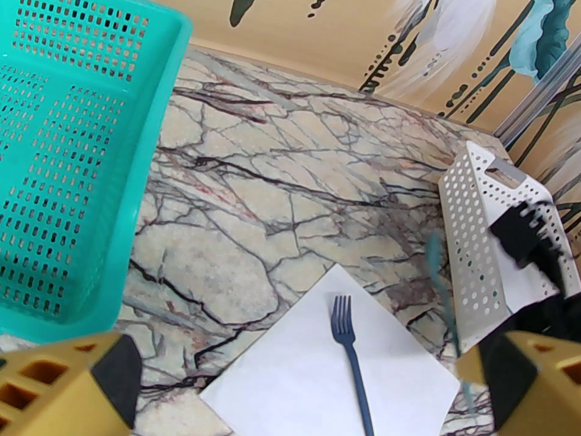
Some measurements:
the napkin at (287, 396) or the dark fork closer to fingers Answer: the napkin
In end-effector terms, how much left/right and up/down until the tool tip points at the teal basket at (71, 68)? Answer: 0.253 m to the left, 0.000 m up
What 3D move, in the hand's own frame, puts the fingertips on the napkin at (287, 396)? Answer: 0.013 m to the left, 0.218 m down, 0.111 m forward
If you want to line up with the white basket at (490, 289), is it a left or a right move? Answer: right
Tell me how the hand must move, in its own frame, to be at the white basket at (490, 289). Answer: 0.204 m to the right, 0.220 m down, 0.218 m forward
